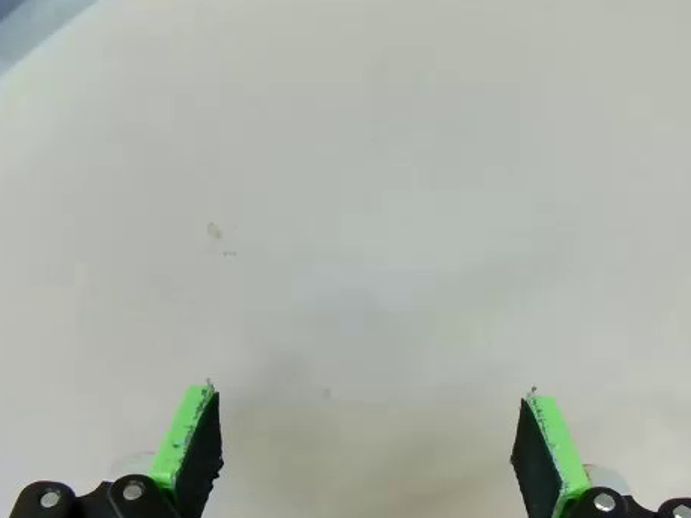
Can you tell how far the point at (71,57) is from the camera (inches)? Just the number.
10.9
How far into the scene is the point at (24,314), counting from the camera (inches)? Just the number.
10.4
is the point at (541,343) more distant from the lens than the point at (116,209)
No
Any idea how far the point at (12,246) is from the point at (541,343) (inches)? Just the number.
11.1
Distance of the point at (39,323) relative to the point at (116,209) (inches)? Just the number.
3.0
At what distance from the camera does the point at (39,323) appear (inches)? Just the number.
10.3
